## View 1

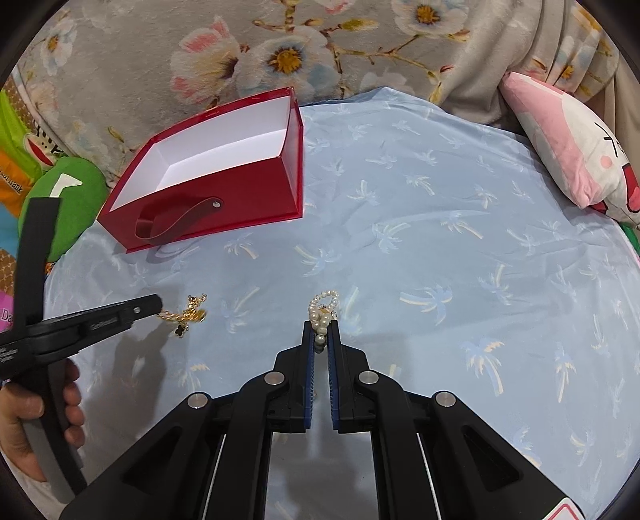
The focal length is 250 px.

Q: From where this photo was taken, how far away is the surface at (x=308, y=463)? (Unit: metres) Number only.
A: 0.142
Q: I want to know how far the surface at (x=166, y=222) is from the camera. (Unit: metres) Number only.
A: 0.295
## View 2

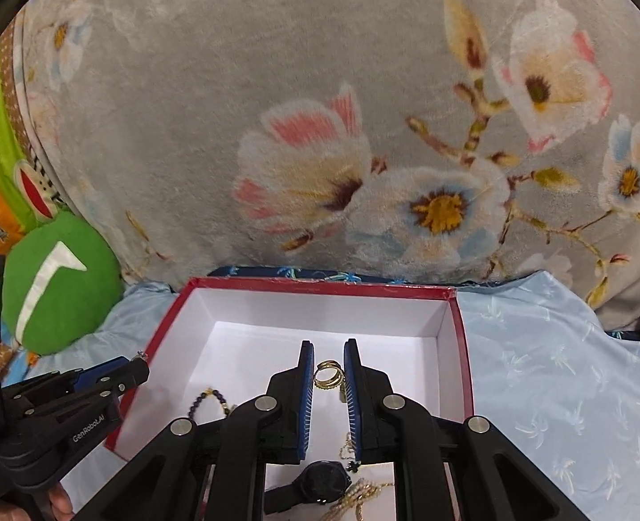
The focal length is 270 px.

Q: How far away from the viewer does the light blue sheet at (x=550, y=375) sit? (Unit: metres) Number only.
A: 0.247
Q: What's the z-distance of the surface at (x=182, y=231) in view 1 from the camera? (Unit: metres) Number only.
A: 0.283
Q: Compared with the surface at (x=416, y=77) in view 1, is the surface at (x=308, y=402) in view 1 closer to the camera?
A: Yep
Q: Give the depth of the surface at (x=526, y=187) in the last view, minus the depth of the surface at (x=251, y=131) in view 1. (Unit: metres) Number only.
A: -0.169
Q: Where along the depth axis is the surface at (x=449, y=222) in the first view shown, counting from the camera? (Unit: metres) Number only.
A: 0.269
